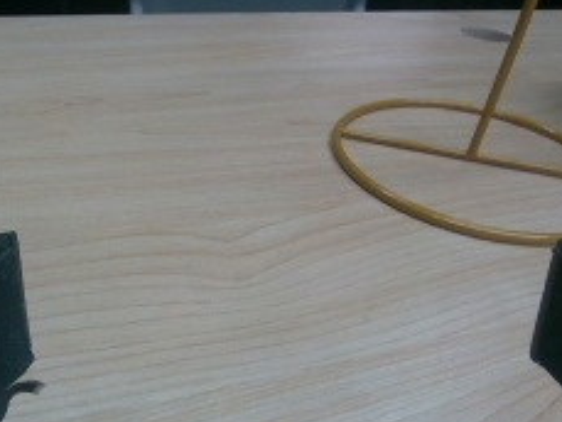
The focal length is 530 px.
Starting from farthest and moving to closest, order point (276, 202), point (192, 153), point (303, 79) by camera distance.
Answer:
point (303, 79), point (192, 153), point (276, 202)

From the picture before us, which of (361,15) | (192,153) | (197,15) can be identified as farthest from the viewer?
(361,15)

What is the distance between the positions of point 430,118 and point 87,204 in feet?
0.762

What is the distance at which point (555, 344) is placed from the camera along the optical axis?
0.303 feet

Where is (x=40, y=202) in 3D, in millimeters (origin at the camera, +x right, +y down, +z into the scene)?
(-112, -4, 239)

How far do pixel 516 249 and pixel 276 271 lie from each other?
114 millimetres

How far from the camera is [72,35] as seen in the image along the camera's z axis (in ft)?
1.445

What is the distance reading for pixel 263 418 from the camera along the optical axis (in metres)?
0.159

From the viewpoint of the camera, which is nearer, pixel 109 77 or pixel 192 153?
pixel 192 153

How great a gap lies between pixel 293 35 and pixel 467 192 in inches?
10.79

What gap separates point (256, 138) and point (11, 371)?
24.7 centimetres

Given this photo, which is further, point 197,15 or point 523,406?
point 197,15

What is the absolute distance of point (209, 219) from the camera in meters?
0.243

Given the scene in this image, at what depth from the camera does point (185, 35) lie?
18.48 inches

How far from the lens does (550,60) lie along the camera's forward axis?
1.673ft

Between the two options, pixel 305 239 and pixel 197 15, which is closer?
pixel 305 239

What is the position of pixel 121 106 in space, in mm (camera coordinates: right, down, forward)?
(-101, -66, 332)

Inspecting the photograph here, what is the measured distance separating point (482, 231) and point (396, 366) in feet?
0.319

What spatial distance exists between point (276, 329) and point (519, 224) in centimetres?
14.3

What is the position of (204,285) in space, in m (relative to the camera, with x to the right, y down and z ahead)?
(-0.030, 0.029, 0.205)

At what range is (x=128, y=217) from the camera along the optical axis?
0.237 m

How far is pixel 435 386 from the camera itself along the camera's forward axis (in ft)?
0.584

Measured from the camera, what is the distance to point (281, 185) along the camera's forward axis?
27.4cm
